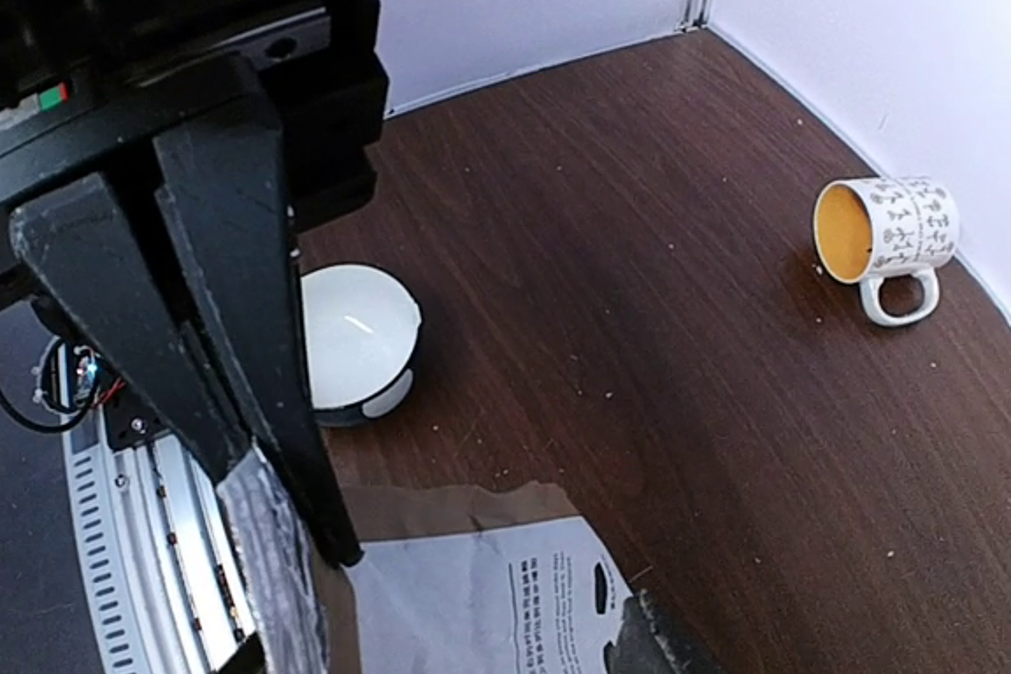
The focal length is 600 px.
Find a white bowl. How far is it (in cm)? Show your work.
Location: (362, 313)
Endpoints: (361, 265), (361, 422)
Apparent span = 422 - 265 = 157 px
Actual span ≈ 11.2 cm
Depth = focal length × actual span / apparent span = 600 × 11.2 / 157 = 42.8 cm
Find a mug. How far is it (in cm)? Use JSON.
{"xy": [880, 229], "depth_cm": 38.6}
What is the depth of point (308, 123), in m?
0.117
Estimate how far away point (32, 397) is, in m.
0.441
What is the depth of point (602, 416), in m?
0.410
